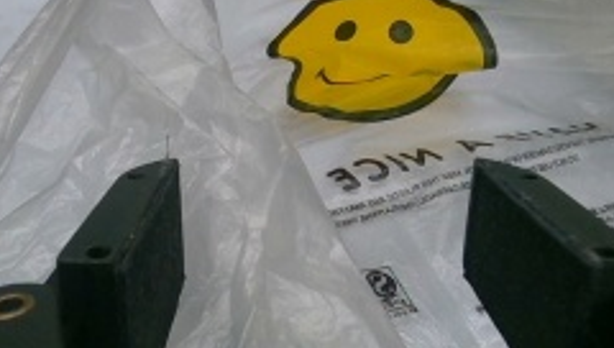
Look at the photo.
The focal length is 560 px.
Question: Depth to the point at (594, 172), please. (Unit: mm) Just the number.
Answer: 260

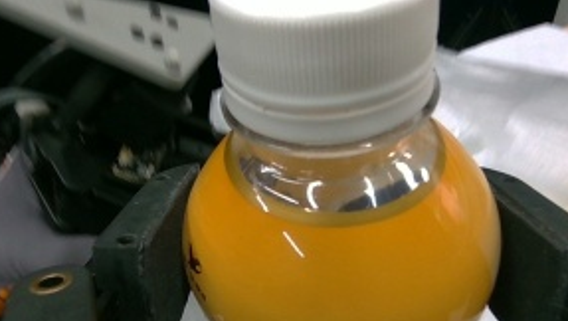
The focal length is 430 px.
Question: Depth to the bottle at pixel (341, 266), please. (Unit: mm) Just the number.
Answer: 65

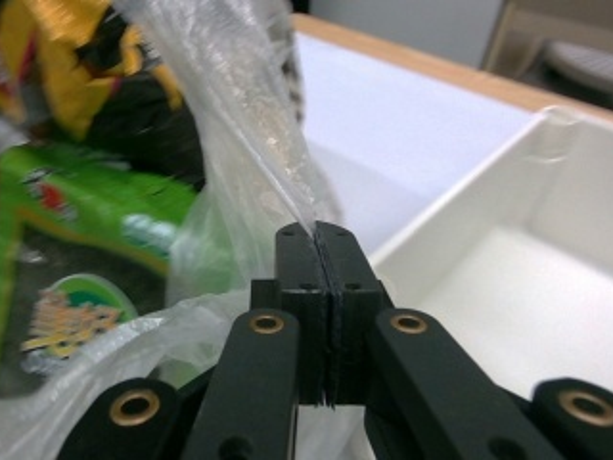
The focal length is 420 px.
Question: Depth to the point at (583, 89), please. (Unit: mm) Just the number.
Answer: 1604

